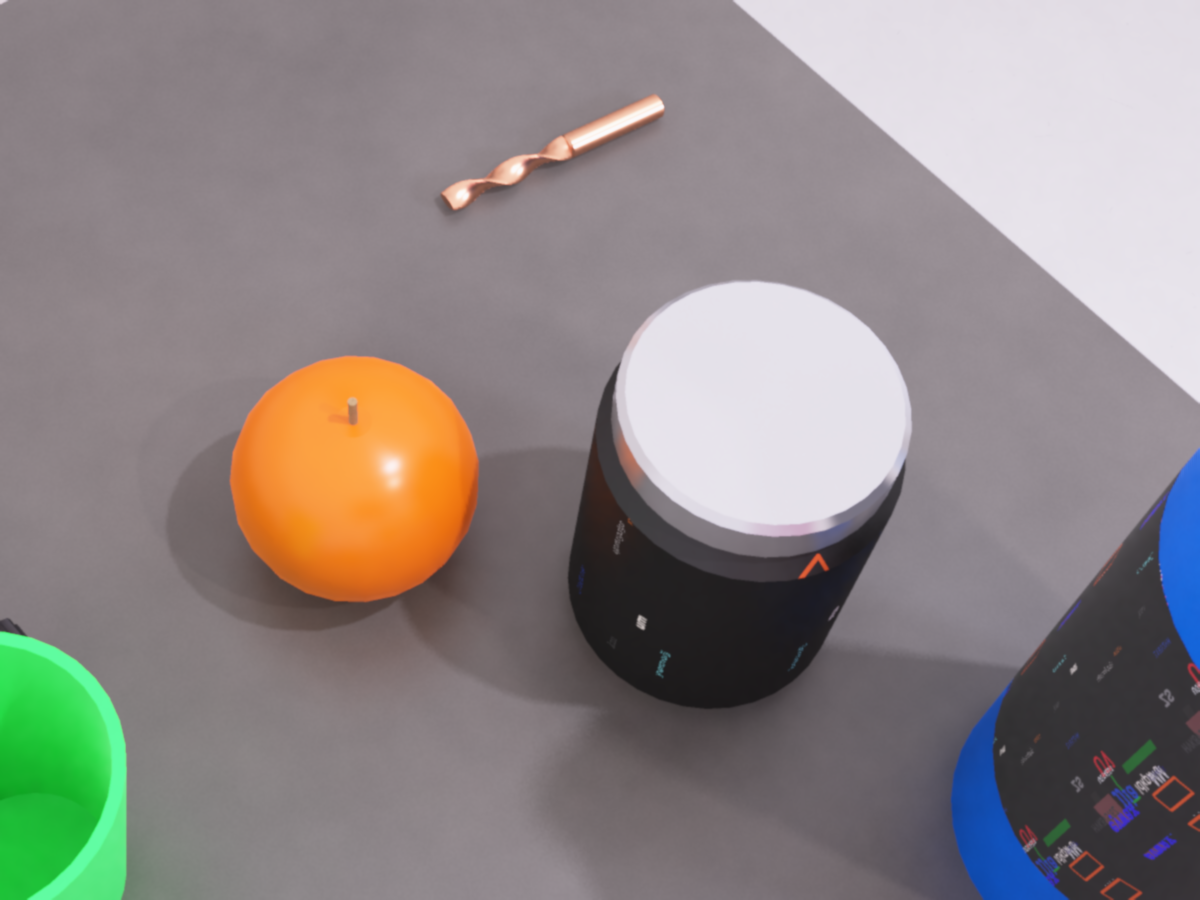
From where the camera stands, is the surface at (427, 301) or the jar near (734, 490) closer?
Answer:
the jar near (734, 490)
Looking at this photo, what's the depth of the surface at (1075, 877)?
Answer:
0.426 m
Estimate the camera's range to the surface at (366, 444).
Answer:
0.454 m
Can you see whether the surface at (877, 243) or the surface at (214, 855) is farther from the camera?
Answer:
the surface at (877, 243)
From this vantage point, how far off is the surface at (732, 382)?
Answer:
0.419 m
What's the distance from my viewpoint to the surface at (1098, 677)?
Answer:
0.383 m
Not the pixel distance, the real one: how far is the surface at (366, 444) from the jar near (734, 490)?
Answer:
0.106 m
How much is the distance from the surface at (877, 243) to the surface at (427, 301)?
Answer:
0.153 m
